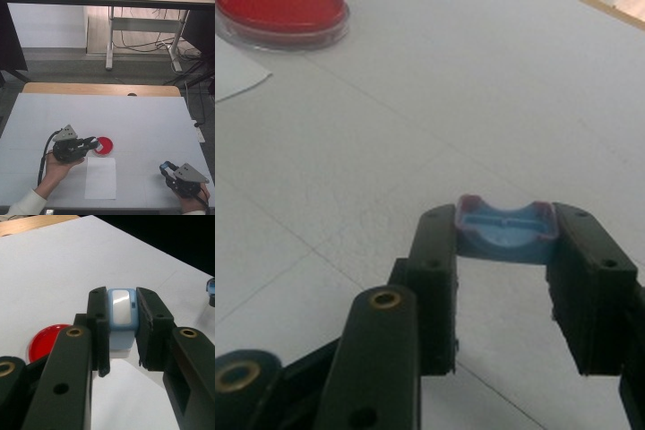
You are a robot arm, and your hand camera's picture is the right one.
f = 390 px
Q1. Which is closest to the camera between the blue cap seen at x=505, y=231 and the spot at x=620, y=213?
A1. blue cap seen at x=505, y=231

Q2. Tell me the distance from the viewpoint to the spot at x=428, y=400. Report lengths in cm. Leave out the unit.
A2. 12.3

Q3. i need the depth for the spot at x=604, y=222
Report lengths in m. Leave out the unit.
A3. 0.187

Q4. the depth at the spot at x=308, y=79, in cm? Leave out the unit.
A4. 22.5

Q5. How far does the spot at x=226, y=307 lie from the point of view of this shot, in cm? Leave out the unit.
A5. 13.6

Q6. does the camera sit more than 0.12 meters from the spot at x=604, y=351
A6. no

